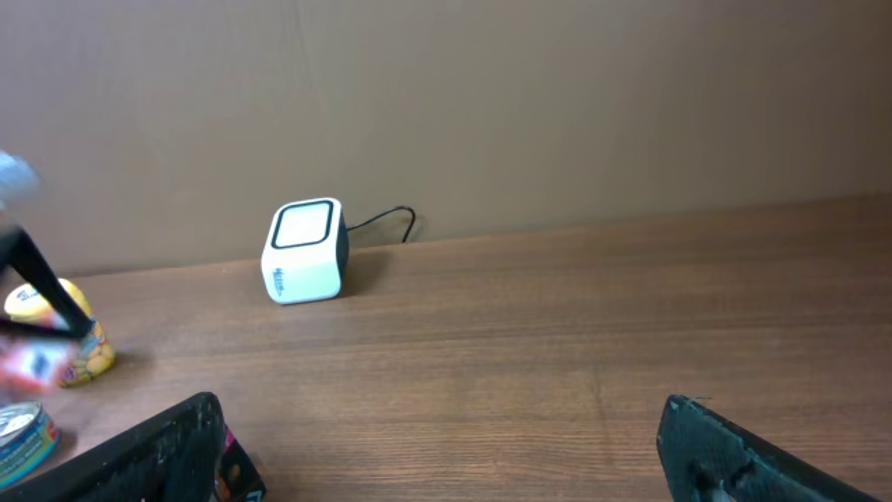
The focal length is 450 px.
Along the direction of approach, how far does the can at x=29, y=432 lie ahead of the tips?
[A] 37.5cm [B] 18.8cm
B
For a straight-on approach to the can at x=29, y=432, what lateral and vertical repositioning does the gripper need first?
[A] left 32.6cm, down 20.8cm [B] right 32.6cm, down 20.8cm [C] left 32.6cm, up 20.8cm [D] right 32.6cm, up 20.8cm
A
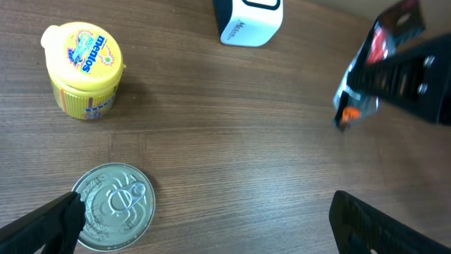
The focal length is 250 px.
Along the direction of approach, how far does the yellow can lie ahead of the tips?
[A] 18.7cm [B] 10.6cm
B
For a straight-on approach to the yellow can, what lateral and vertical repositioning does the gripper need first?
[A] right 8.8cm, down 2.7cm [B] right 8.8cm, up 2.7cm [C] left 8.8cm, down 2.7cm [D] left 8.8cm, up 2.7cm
D
